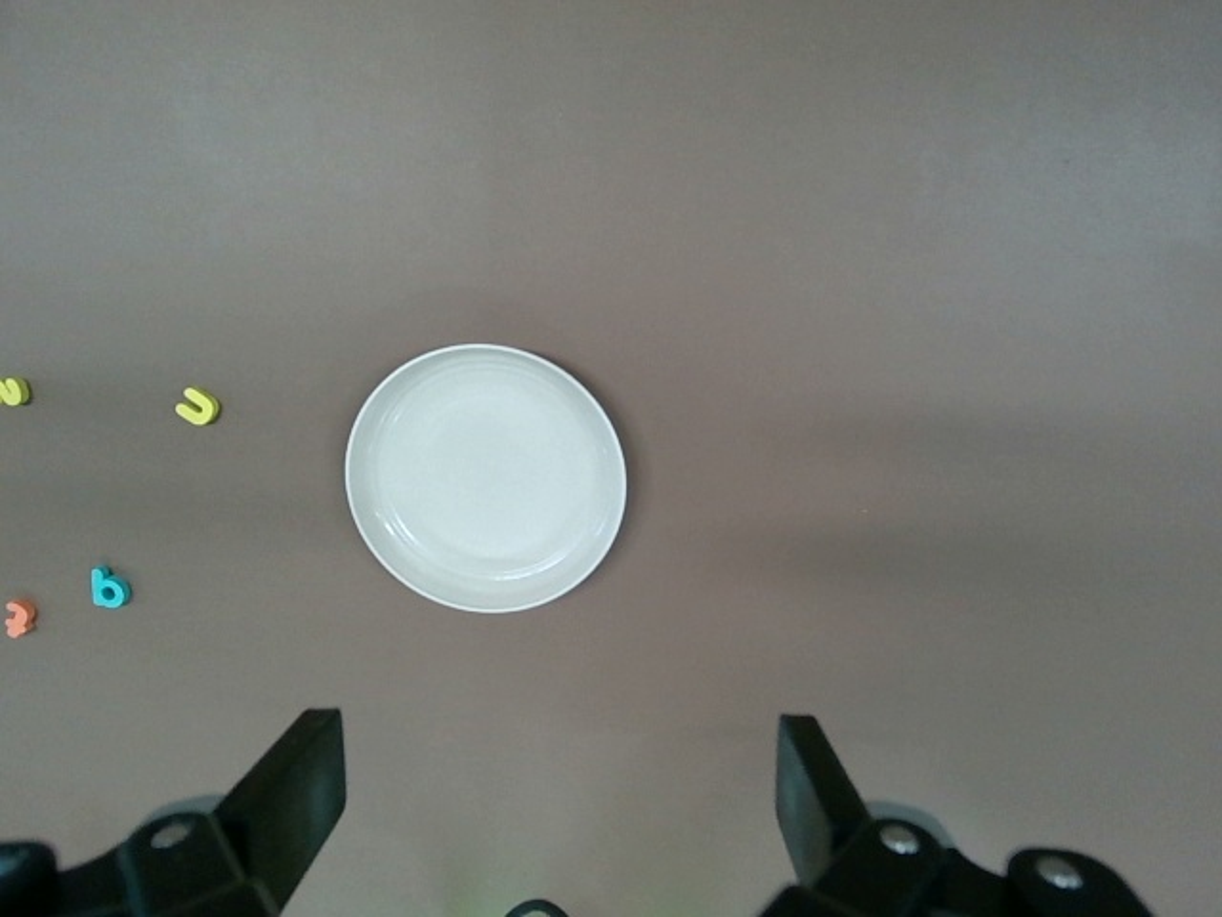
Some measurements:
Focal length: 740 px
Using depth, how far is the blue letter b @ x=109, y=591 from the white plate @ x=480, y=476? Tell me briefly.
Approximately 318 mm.

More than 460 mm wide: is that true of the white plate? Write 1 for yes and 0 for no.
0

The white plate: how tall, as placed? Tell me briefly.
I'd say 19 mm.

